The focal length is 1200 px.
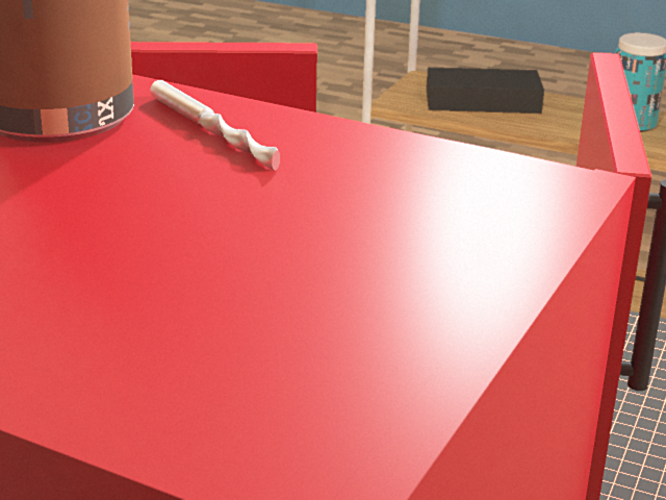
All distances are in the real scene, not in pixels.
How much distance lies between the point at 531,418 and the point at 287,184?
12.7 cm

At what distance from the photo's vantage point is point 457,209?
0.437 meters

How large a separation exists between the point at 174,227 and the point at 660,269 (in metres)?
0.292

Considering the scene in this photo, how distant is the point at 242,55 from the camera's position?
59.0 cm

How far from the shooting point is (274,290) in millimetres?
382

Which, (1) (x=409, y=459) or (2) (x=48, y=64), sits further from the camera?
(2) (x=48, y=64)

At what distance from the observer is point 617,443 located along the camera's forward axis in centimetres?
69.5

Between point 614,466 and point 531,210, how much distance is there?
0.287m

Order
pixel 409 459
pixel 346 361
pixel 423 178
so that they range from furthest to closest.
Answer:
pixel 423 178 > pixel 346 361 > pixel 409 459

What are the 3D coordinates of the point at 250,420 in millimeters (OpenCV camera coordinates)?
(-22, 46, 321)

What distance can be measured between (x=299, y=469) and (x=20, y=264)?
141mm

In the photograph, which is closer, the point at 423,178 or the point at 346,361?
the point at 346,361

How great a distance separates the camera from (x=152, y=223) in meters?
0.422

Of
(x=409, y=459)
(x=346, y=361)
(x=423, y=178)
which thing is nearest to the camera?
(x=409, y=459)

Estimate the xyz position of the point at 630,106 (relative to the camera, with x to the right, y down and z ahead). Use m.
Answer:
(0.131, -0.063, 0.532)

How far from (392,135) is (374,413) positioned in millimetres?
195

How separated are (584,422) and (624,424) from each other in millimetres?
234

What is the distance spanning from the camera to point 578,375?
0.454 metres

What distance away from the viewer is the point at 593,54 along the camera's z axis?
59.4 centimetres

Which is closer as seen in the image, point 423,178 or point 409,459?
point 409,459

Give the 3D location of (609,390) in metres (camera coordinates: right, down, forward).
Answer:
(0.118, 0.060, 0.515)

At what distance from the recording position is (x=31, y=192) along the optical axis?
0.442m

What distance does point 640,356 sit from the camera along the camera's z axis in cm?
63.6
